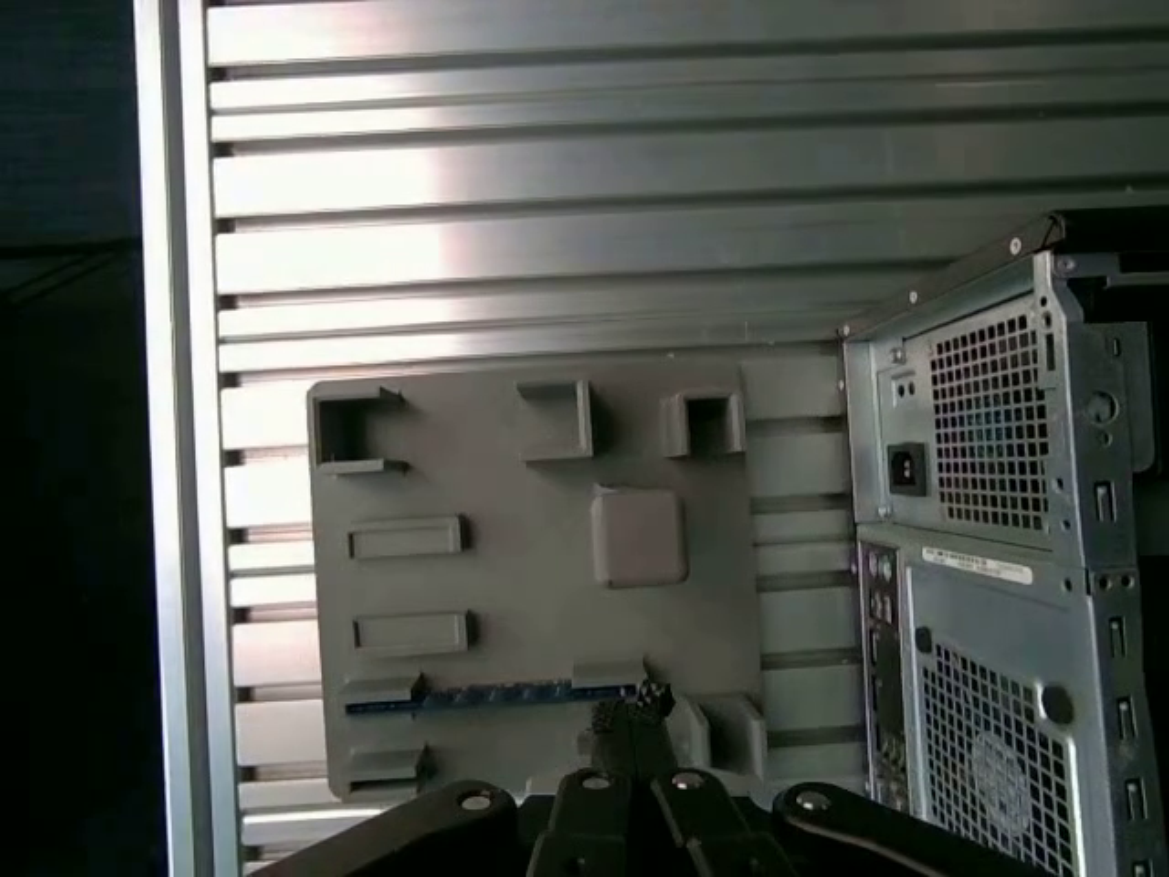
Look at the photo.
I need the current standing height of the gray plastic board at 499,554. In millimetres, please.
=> ~143 millimetres
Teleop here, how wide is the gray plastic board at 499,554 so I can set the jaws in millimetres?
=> ~214 millimetres
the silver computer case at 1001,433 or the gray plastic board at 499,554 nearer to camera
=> The silver computer case
